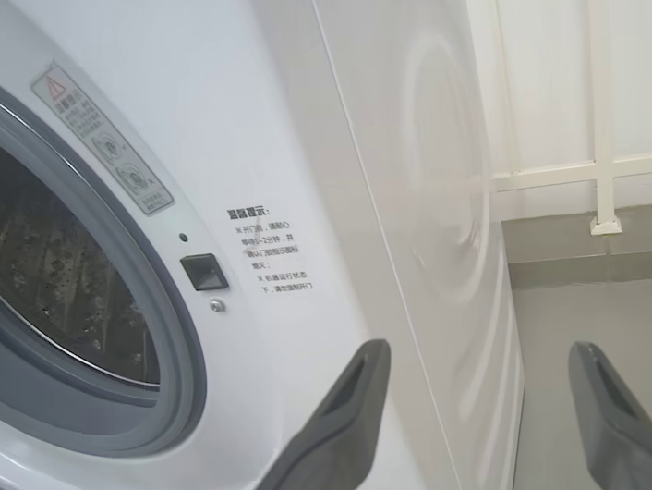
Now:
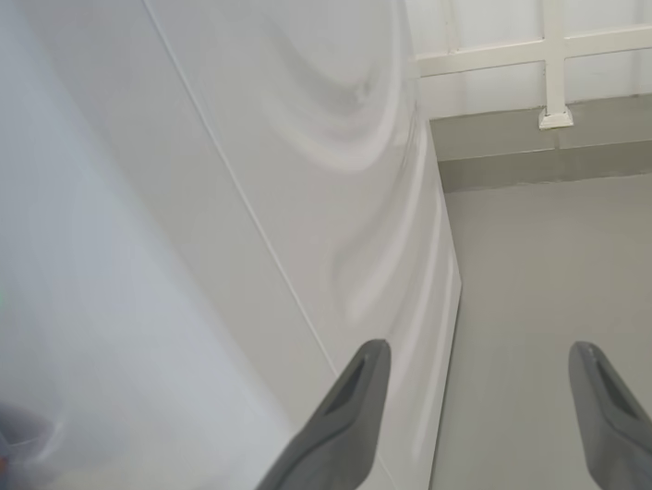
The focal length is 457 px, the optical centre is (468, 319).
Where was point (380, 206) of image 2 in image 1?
[476, 324]
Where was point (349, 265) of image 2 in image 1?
[461, 375]
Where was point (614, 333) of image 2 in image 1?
out of view
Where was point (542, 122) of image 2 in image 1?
[594, 229]
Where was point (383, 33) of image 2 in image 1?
[480, 190]
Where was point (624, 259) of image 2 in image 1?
out of view
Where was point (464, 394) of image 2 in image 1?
[532, 479]
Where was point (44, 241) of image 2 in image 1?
[308, 375]
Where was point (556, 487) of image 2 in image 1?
out of view
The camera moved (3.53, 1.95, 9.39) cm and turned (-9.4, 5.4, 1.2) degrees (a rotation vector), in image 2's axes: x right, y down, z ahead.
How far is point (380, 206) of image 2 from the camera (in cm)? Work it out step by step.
Match in image 1: (476, 324)
Lens distortion: small
Without the rotation = (476, 324) rotated by (9.4, -5.4, -1.2) degrees = (432, 249)
Disparity in x = 432 - 380 = 52 px
Pixels from centre = 432 - 468 = -36 px
Depth = (focal length × move right - pixels from centre × move ahead) / disparity = (457 × 3.53 - (-36) × 9.39) / 52 = (1613.21 - (-338.04)) / 52 = 1951.25 / 52 = 37.5 cm
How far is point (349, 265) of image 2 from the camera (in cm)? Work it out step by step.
Match in image 1: (461, 375)
Lens distortion: small
Without the rotation = (461, 375) rotated by (9.4, -5.4, -1.2) degrees = (418, 300)
Disparity in x = 418 - 349 = 69 px
Pixels from centre = 418 - 468 = -50 px
Depth = (focal length × move right - pixels from centre × move ahead) / disparity = (457 × 3.53 - (-50) × 9.39) / 69 = (1613.21 - (-469.5)) / 69 = 2082.71 / 69 = 30.2 cm
